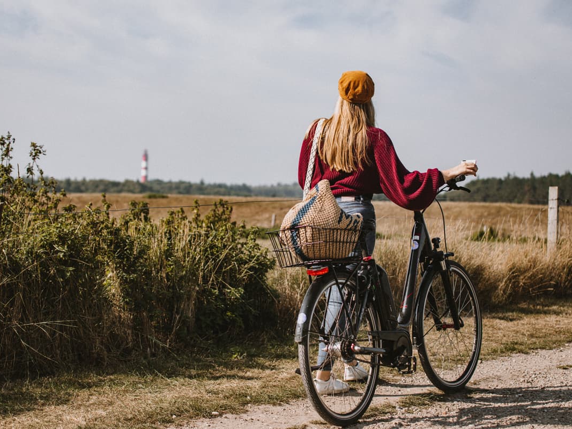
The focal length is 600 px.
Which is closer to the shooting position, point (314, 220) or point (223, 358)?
point (314, 220)

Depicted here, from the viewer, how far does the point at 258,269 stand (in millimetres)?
6074

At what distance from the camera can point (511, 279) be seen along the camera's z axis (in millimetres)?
8535

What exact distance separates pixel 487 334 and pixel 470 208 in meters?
51.3

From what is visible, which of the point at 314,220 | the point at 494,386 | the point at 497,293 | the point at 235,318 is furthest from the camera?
the point at 497,293

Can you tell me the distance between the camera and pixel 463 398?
4.24m

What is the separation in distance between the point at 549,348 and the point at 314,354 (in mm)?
3294

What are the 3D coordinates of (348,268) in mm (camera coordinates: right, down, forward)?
(399, 343, 3821)

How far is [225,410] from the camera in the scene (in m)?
3.91

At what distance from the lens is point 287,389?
4.38m

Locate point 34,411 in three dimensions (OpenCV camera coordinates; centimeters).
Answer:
(-162, 126, 382)

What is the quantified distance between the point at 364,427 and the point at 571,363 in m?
2.71

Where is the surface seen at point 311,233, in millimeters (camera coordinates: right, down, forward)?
(142, 105, 3384)

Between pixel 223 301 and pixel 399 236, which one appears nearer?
pixel 223 301

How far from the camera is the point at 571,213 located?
10.4 metres

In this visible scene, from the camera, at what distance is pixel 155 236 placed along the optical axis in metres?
5.75

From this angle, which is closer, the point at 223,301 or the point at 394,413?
the point at 394,413

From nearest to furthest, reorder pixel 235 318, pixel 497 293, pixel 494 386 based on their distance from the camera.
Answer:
pixel 494 386 < pixel 235 318 < pixel 497 293

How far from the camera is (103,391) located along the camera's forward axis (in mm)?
4232

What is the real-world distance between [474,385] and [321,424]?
1.54 m

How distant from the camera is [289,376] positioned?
4.81 meters

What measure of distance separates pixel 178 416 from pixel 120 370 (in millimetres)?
1162

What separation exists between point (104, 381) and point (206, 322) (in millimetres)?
1321
